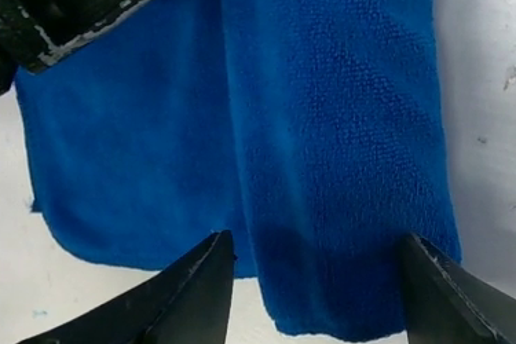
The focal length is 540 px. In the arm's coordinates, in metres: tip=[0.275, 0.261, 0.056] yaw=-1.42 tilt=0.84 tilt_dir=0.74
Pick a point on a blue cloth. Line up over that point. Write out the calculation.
Blue cloth: at (262, 106)
Going straight down, the gripper lands at: (321, 242)
Gap right in the image ≈ -0.022 m
Gap up in the image ≈ 0.037 m
Image right, in the arm's axes = (cos(yaw), sin(yaw)) = (cos(-1.42), sin(-1.42)) = (0.150, -0.989)
Image up, in the arm's axes = (-sin(yaw), cos(yaw)) = (0.989, 0.150)
Move = gap right * image right + gap up * image up = -0.022 * (0.150, -0.989) + 0.037 * (0.989, 0.150) = (0.033, 0.027) m
Goal = tip + move = (0.275, 0.261) + (0.033, 0.027) = (0.308, 0.288) m
Length of the move = sqrt(0.033^2 + 0.027^2) = 0.043 m
Lined up before the move (within 0.02 m)? 0.043 >= 0.02, so no
